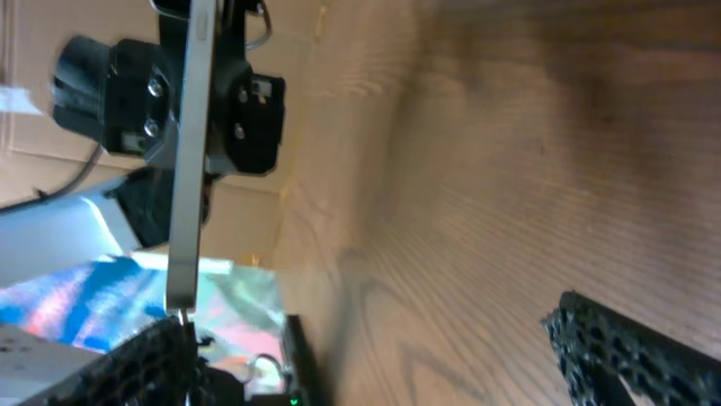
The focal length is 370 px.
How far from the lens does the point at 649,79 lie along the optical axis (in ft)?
0.505

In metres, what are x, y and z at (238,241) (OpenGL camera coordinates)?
(-0.313, -0.107, -0.964)

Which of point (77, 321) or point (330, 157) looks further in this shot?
point (77, 321)

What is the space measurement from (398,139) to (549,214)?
0.206 metres

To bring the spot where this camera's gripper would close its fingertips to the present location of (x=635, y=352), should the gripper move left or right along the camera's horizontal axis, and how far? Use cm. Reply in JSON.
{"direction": "right", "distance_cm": 5.1}

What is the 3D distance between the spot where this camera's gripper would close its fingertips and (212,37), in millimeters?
108

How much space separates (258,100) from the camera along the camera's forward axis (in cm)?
22.8

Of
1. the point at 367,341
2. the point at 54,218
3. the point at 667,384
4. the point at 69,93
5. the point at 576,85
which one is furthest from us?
the point at 367,341

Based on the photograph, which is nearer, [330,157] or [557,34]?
[557,34]

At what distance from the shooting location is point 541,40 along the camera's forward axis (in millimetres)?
214

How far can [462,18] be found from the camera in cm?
29.6

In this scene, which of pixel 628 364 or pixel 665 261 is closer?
pixel 628 364

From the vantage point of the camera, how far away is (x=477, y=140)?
0.257m

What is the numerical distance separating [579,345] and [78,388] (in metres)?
0.102

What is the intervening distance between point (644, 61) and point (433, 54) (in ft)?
0.653

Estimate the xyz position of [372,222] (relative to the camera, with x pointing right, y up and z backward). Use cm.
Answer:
(1.7, -2.4, -40.4)

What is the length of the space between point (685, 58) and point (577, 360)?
13.5 centimetres

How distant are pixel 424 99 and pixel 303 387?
1.247 feet

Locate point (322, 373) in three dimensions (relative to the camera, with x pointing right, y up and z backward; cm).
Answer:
(-4.5, -22.8, -48.1)

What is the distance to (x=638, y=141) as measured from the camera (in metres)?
0.154

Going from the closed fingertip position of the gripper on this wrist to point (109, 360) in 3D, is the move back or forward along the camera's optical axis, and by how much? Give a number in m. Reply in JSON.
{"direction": "back", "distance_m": 0.023}

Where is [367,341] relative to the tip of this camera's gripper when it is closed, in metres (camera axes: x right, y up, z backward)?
(0.011, -0.106, -0.274)

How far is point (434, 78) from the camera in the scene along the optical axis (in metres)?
0.325

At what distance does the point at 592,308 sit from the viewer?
8.0 centimetres

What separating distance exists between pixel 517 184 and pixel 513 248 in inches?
1.48

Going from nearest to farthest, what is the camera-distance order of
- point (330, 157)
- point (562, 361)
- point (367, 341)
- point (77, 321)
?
point (562, 361) < point (367, 341) < point (330, 157) < point (77, 321)

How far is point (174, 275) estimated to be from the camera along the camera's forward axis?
10.3 cm
